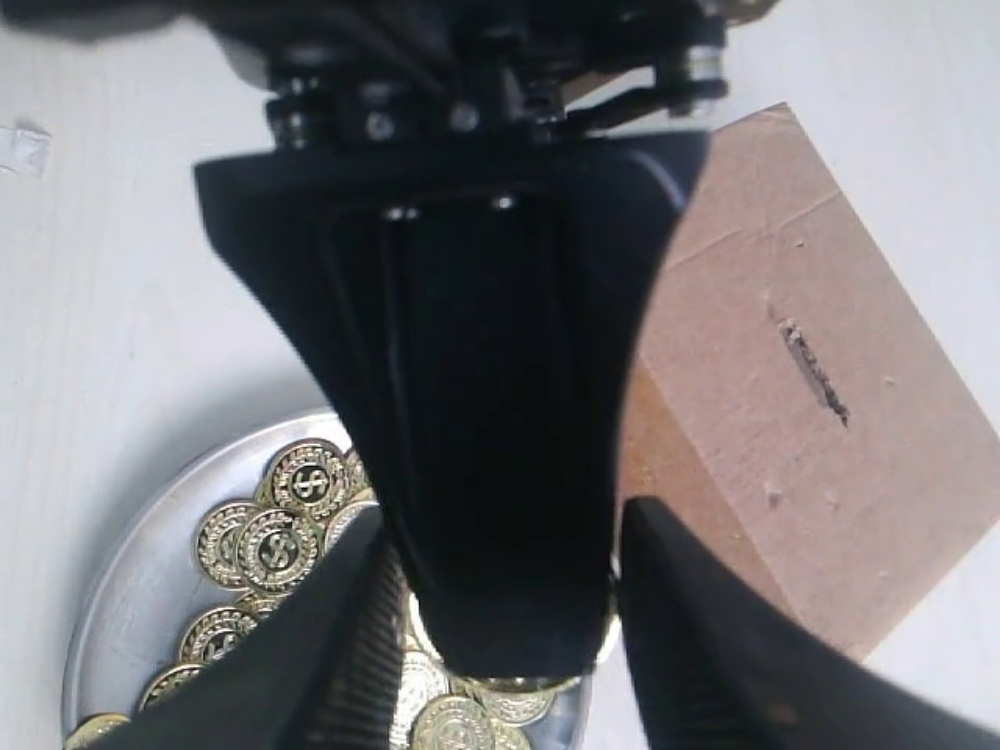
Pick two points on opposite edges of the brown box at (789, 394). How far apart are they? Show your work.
True span: about 14.1 cm
Opposite edges: (632, 495), (918, 313)
Span in the image = sqrt((918 - 632)^2 + (495 - 313)^2) = 339 px
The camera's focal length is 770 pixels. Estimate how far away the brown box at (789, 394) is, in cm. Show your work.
Distance = focal length * true span / span in the image = 770 * 14.1 / 339 = 32.0 cm
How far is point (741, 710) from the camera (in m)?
0.07
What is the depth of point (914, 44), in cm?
54.4
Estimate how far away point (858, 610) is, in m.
0.28
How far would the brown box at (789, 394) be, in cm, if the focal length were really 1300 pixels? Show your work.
Distance = focal length * true span / span in the image = 1300 * 14.1 / 339 = 54.1 cm
